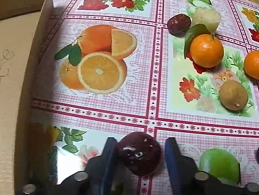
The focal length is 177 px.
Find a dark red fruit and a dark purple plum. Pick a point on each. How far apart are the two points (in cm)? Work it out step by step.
Dark red fruit: pixel (179, 24), depth ≈ 18.2 cm
Dark purple plum: pixel (140, 157), depth ≈ 10.7 cm
Difference across the image ≈ 12.6 cm
Depth difference = 18.2 - 10.7 = 7.5 cm
Distance = √(difference across the image² + depth difference²) = √(12.6² + 7.5²) = 14.7 cm
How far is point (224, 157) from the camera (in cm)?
13.0
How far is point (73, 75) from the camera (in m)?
0.155
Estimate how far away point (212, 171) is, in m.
0.124
